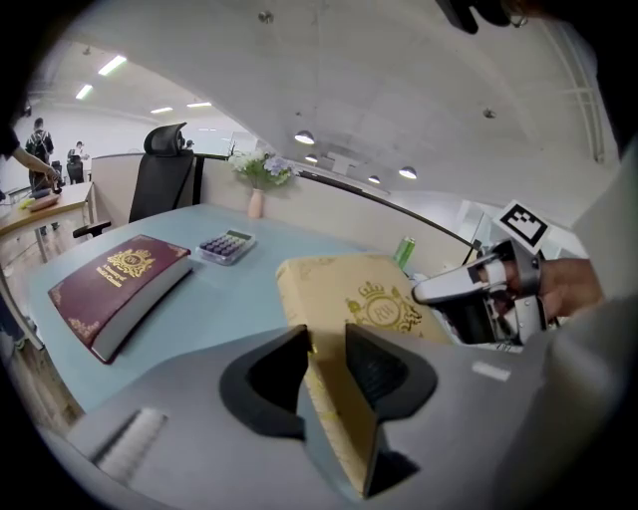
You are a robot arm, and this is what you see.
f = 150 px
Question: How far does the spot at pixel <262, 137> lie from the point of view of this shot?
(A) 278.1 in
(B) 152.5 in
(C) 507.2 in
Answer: B

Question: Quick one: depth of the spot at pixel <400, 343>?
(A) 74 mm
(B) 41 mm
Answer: A

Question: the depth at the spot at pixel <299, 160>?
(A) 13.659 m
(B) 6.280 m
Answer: B

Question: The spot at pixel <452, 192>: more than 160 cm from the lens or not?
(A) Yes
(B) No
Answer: A

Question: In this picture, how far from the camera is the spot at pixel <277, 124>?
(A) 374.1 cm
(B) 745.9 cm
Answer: A

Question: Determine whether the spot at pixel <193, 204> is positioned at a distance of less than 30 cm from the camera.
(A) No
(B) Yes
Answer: A

